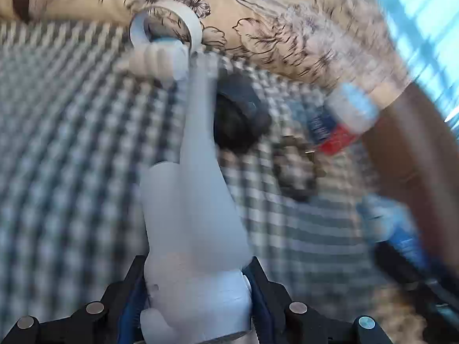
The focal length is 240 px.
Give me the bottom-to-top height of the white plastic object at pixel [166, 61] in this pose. It stands 46 millimetres high.
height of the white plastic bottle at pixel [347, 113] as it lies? Its top is 82 millimetres up.
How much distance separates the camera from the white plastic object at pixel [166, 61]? Its depth is about 197 millimetres.
